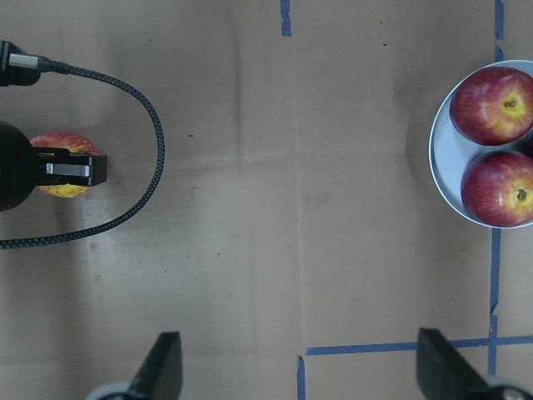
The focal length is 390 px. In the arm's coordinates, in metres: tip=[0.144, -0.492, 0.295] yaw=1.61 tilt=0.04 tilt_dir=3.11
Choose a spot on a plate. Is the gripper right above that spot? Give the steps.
Plate: at (452, 152)
Where the gripper would land: (280, 235)
Gap right in the picture ≈ 0.194 m
Gap up in the picture ≈ 0.091 m
Picture right, in the arm's axes = (cos(yaw), sin(yaw)) = (cos(1.61), sin(1.61)) = (-0.039, 0.999)
Picture up, in the arm's axes = (-sin(yaw), cos(yaw)) = (-0.999, -0.039)
Move = gap right × picture right + gap up × picture up = 0.194 × (-0.039, 0.999) + 0.091 × (-0.999, -0.039) = (-0.098, 0.190) m
Target = tip + move = (0.144, -0.492) + (-0.098, 0.190) = (0.046, -0.302) m
Distance to move = √((-0.098)² + 0.190²) = 0.214 m
Lined up (within 0.02 m)? 0.214 ≥ 0.02, so no
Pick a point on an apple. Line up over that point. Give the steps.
Apple: at (491, 106)
Where the gripper would land: (280, 235)
Gap right in the picture ≈ 0.198 m
Gap up in the picture ≈ 0.129 m
Picture right, in the arm's axes = (cos(yaw), sin(yaw)) = (cos(1.61), sin(1.61)) = (-0.039, 0.999)
Picture up, in the arm's axes = (-sin(yaw), cos(yaw)) = (-0.999, -0.039)
Move = gap right × picture right + gap up × picture up = 0.198 × (-0.039, 0.999) + 0.129 × (-0.999, -0.039) = (-0.137, 0.193) m
Target = tip + move = (0.144, -0.492) + (-0.137, 0.193) = (0.007, -0.299) m
Distance to move = √((-0.137)² + 0.193²) = 0.237 m
Lined up before the move (within 0.02 m)? 0.237 ≥ 0.02, so no
